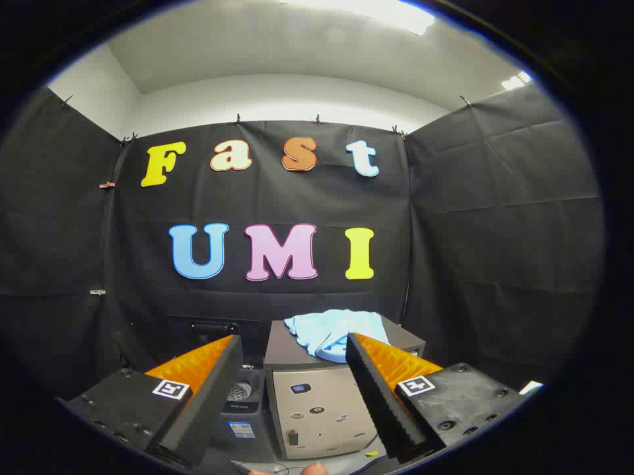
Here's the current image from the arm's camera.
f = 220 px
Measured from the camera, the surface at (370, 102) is 123 centimetres away.
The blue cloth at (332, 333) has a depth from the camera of 49 centimetres.
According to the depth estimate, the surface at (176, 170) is 98 centimetres from the camera.
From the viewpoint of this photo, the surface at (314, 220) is 108 centimetres away.
